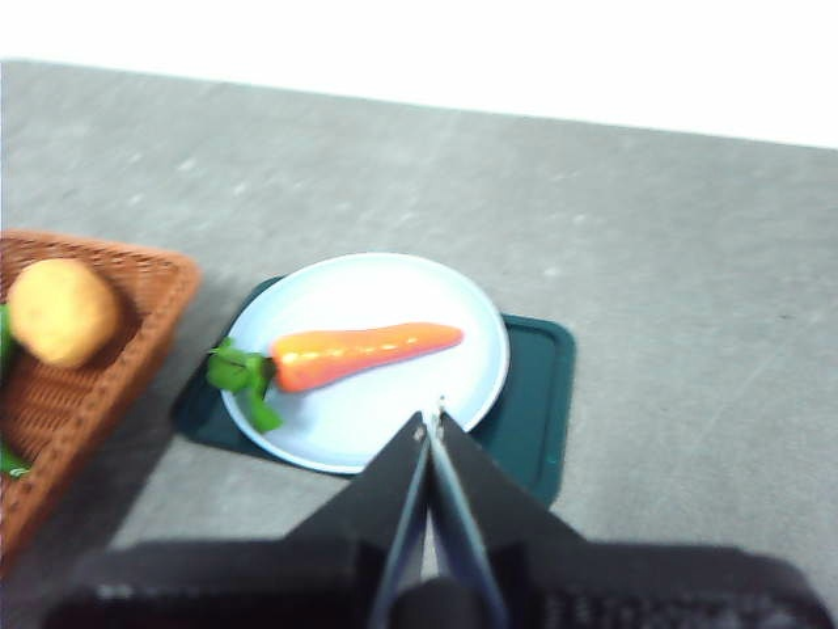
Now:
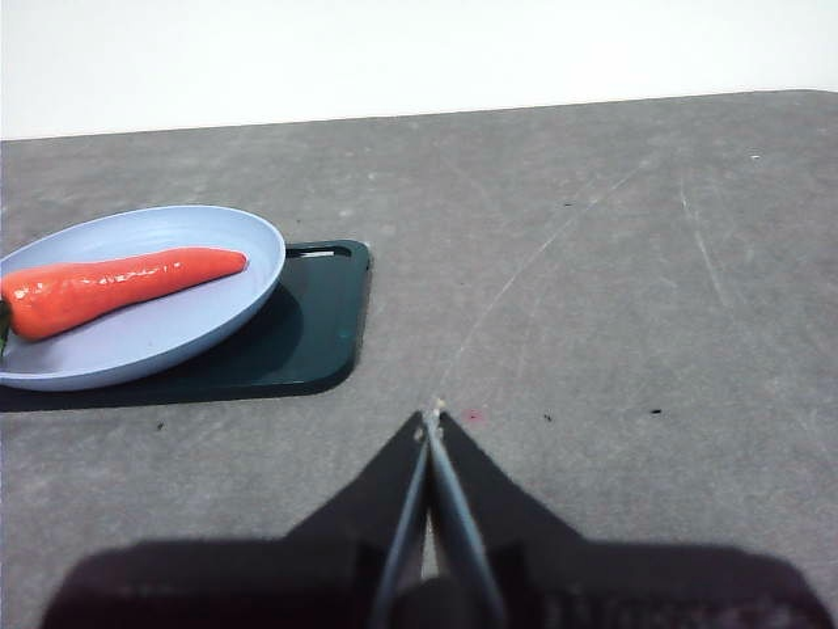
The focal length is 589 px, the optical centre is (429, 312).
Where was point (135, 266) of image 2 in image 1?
[378, 339]
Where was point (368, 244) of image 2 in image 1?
[572, 327]
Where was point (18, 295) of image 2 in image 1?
[286, 360]
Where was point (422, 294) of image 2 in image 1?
[623, 412]
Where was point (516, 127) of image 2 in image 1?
[741, 173]
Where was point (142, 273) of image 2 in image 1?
[383, 347]
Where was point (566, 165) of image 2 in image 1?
[791, 252]
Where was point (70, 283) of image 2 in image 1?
[327, 353]
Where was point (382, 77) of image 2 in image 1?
[606, 84]
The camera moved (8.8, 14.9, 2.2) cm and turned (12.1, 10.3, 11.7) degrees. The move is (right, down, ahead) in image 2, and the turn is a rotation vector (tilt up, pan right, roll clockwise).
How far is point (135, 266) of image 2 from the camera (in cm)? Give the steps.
Same point in image 1: (378, 339)
Lens distortion: small
Corrected for the turn = (378, 339) rotated by (-12.1, -10.3, -11.7) degrees = (285, 491)
Shift in y = 491 - 266 = 225 px
Pixels from centre = 491 - 312 = 179 px
Depth = (focal length * move down - pixels from centre * move ahead) / shift = (589 * 14.9 - 179 * 2.2) / 225 = (8776.1 - 393.8) / 225 = 8382.3 / 225 = 37.3 cm
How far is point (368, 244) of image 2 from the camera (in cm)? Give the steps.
Same point in image 1: (572, 327)
Lens distortion: small
Corrected for the turn = (572, 327) rotated by (-12.1, -10.3, -11.7) degrees = (479, 432)
Shift in y = 432 - 244 = 188 px
Pixels from centre = 432 - 312 = 120 px
Depth = (focal length * move down - pixels from centre * move ahead) / shift = (589 * 14.9 - 120 * 2.2) / 188 = (8776.1 - 264) / 188 = 8512.1 / 188 = 45.3 cm
